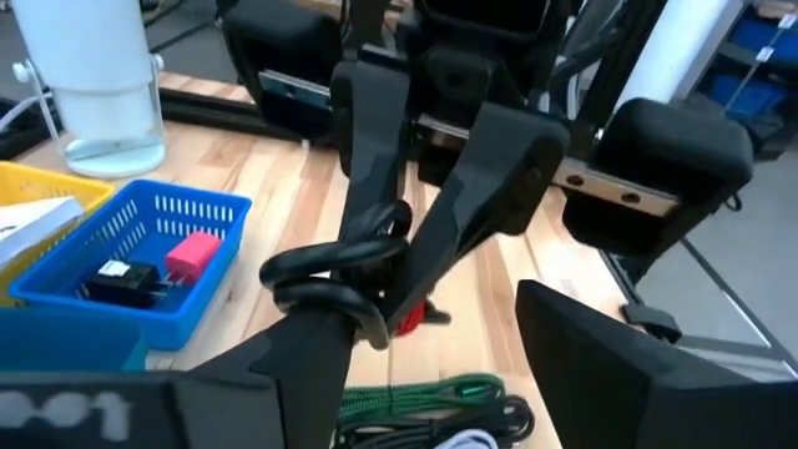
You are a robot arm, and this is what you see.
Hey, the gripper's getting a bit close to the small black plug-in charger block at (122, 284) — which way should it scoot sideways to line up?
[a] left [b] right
a

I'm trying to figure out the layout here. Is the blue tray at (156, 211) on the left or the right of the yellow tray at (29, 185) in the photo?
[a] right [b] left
a

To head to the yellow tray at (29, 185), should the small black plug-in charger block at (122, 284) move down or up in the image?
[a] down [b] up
b

